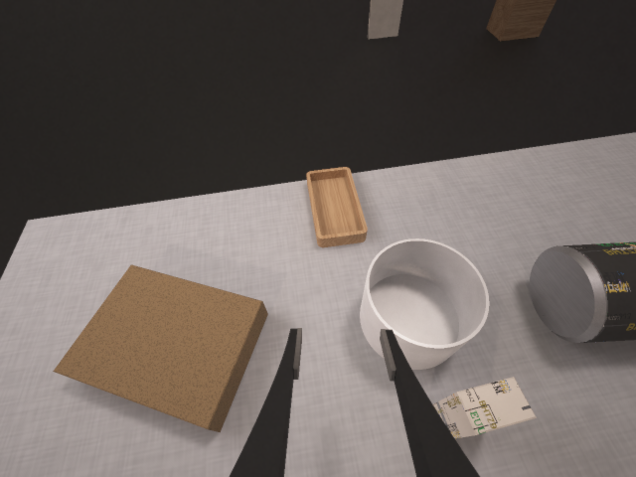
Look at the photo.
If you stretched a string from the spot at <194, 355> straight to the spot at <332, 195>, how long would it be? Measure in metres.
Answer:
About 0.213 m
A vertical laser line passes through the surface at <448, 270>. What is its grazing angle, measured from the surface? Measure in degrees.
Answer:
About 0°
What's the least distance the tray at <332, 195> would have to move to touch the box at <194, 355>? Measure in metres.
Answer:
About 0.085 m
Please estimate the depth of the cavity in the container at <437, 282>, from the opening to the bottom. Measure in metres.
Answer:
About 0.055 m
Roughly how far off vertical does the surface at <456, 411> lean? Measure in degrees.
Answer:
About 0°
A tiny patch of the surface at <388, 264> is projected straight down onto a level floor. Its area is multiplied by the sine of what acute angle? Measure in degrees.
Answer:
About 0°
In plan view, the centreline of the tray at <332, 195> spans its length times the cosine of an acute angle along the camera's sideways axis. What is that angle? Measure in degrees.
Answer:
About 82°
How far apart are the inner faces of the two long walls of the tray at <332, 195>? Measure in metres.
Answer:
About 0.043 m
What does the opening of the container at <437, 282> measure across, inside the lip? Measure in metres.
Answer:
About 0.082 m
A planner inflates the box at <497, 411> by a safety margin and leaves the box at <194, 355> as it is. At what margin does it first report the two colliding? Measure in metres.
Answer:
About 0.142 m
